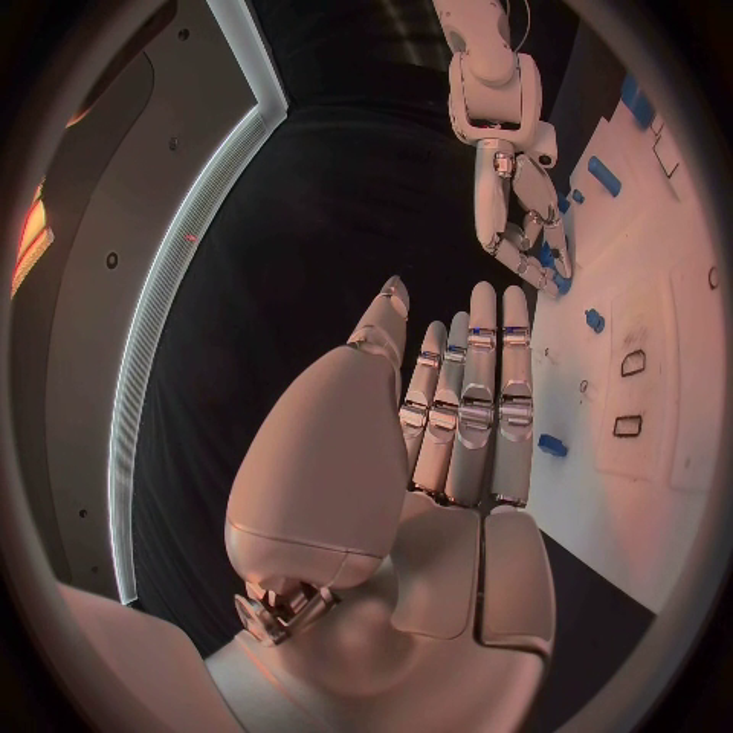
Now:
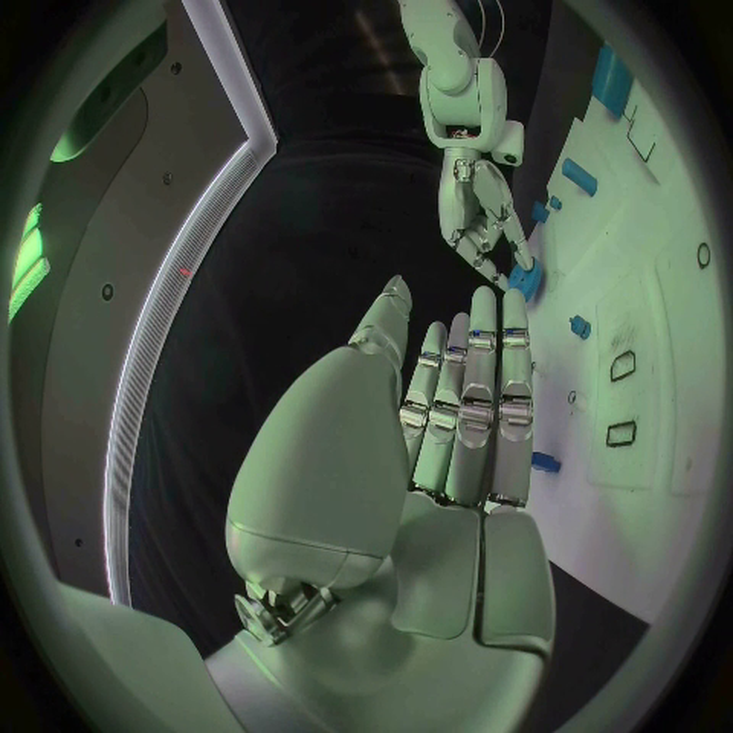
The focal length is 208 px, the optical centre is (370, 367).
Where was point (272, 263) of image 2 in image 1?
[282, 230]
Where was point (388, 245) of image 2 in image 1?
[402, 217]
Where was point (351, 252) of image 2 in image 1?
[364, 223]
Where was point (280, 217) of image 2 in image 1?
[290, 184]
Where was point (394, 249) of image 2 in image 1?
[408, 223]
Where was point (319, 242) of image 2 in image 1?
[331, 210]
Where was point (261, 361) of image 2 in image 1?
[269, 328]
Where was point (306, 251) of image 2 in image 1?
[317, 219]
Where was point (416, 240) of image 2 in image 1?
[430, 215]
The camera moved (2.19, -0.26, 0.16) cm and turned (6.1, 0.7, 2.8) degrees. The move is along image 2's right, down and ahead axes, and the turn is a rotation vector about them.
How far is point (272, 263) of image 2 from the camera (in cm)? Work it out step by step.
Match in image 1: (282, 230)
Lens distortion: too large to triangulate
Depth ≈ 88.5 cm
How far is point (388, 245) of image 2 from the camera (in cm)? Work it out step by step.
Match in image 1: (402, 217)
Lens distortion: too large to triangulate
Depth ≈ 79.6 cm
